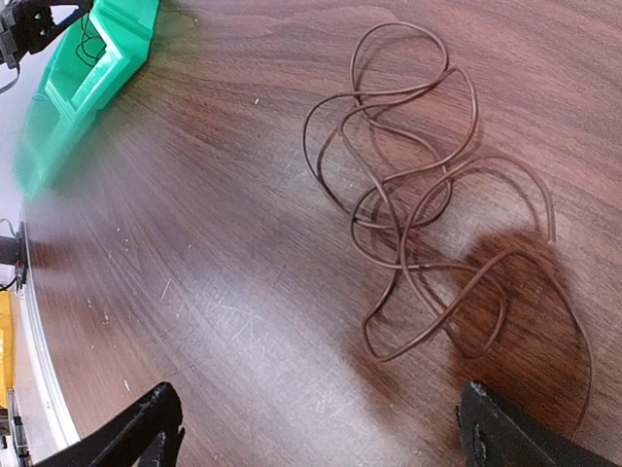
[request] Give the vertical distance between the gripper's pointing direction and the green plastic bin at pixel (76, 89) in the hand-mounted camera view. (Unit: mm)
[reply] Up by 122 millimeters
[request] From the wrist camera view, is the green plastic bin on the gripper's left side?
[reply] Yes
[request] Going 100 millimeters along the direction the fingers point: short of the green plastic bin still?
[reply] Yes
